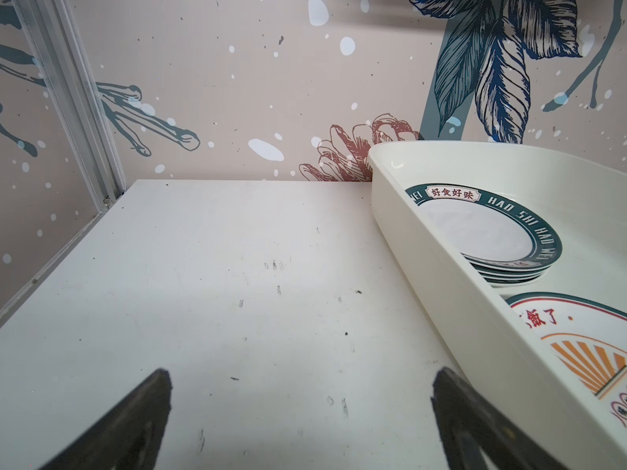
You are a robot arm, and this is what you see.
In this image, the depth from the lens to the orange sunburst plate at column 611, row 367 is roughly 22 cm.
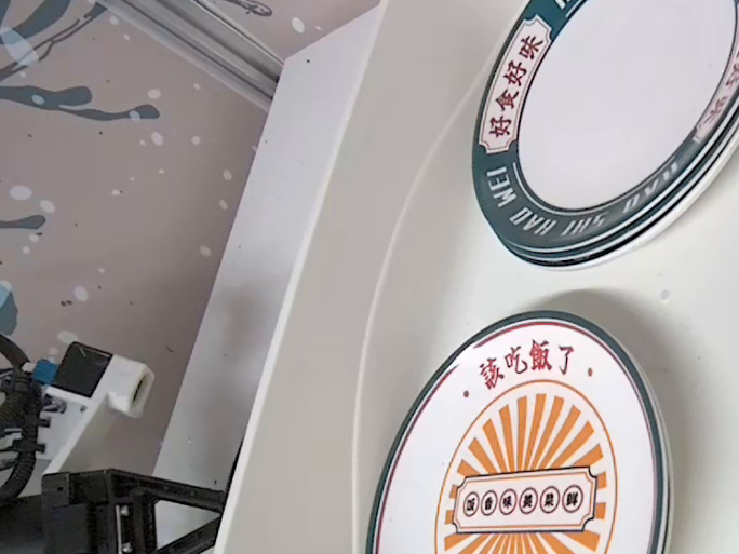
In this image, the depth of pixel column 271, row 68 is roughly 85 cm.
